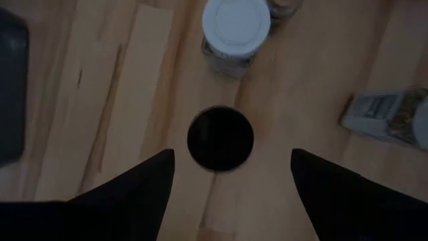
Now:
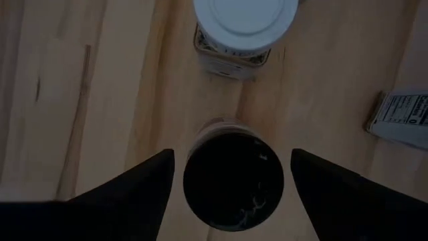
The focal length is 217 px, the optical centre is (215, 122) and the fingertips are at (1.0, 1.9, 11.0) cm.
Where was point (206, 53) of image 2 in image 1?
[210, 55]
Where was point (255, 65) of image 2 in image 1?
[245, 66]
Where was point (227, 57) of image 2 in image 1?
[224, 60]
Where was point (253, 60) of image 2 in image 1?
[244, 63]
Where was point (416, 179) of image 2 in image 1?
[382, 167]
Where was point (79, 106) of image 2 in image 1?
[109, 95]
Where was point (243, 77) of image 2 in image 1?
[239, 75]
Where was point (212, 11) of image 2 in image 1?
[213, 28]
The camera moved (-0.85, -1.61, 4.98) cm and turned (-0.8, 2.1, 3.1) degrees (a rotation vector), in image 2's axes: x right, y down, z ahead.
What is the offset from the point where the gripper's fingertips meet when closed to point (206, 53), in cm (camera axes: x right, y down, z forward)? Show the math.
Match in image 1: (210, 55)
Lens distortion: small
With the camera's turn undone = (210, 55) rotated by (0.8, -2.1, -3.1) degrees = (198, 52)
Disparity in x = 198 − 206 = -8 px, too small to triangulate
Depth by eye ≈ 12.1 cm
Right of the camera = (x − centre x) × depth / focal length = (206 − 215) × 12.1 / 217 = -0.5 cm
Down from the camera = (y − centre y) × depth / focal length = (53 − 122) × 12.1 / 217 = -3.8 cm
From the fingertips = (right, down, depth) − fingertips = (-0.5, -3.8, 12.1) − (1.0, 1.9, 11.0) = (-1.5, -5.7, 1.1) cm
Would the fingertips close on that exact spot? no
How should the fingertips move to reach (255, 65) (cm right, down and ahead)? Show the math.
Match in image 1: (245, 66)
Lens distortion: small
With the camera's turn undone = (245, 66) rotated by (0.8, -2.1, -3.1) degrees = (234, 62)
Disparity in x = 234 − 255 = -21 px
Pixels from centre = 234 − 215 = 19 px
Depth = (focal length × move right − pixels from centre × move ahead) / disparity = (217 × (-0.85) − 19 × 4.98) / (-21) = (-184.45 − 94.62) / (-21) = -279.07 / (-21) = 13.3 cm
Right of the camera = (x − centre x) × depth / focal length = (255 − 215) × 13.3 / 217 = 2.5 cm
Down from the camera = (y − centre y) × depth / focal length = (65 − 122) × 13.3 / 217 = -3.5 cm
From the fingertips = (right, down, depth) − fingertips = (2.5, -3.5, 13.3) − (1.0, 1.9, 11.0) = (1.5, -5.4, 2.3) cm
Would the fingertips close on that exact spot? no
